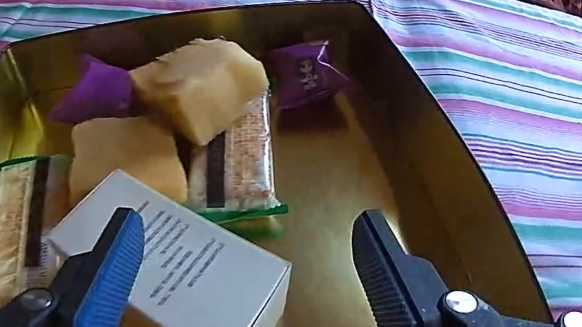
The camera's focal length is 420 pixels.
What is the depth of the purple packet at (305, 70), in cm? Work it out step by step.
Actual size ~ 4.5 cm
Opposite edges: (299, 43), (314, 103)
Size in pixels = sqrt((314 - 299)**2 + (103 - 43)**2) = 62 px
Distance from the camera = focal length * actual size / size in pixels = 420 * 4.5 / 62 = 30.5 cm
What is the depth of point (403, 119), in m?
0.272
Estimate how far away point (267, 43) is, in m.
0.327
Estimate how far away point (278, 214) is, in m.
0.242
